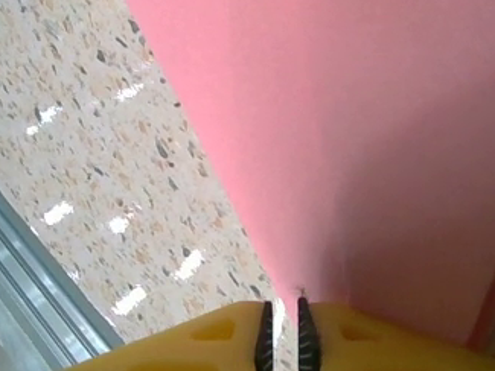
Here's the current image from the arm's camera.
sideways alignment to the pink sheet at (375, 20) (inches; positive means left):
-0.4
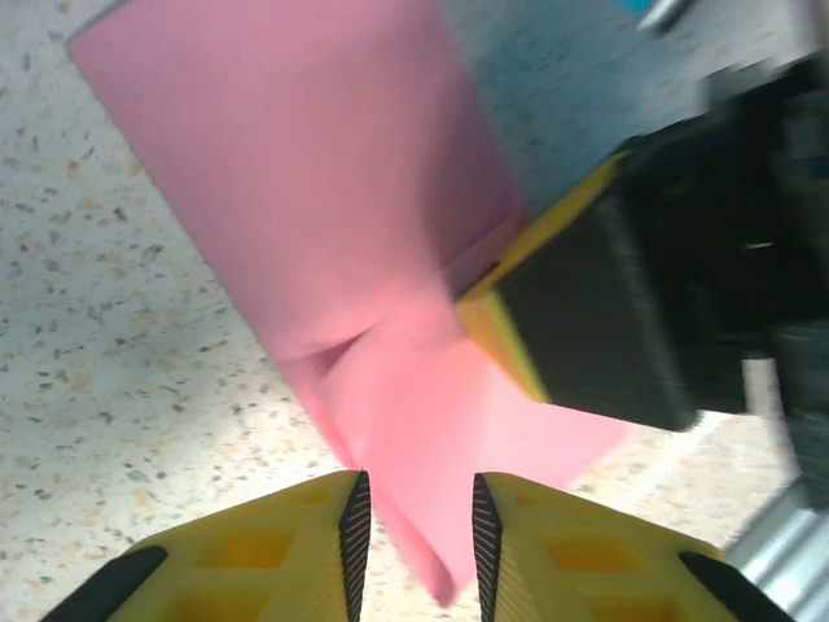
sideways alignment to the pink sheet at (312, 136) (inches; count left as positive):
+1.2
